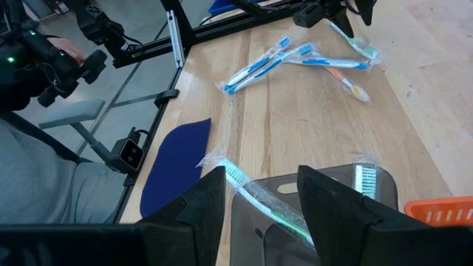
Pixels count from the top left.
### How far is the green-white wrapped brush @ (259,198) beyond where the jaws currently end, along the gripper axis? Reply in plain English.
Along the gripper's pointing direction, the green-white wrapped brush @ (259,198) lies ahead of the fingertips by 8.9 cm.

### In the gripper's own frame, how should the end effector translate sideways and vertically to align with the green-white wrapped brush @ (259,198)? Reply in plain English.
To center the green-white wrapped brush @ (259,198) on the tool axis, the gripper moves 0.9 cm right and 7.6 cm down.

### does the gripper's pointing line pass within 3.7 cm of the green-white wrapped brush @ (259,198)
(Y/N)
N

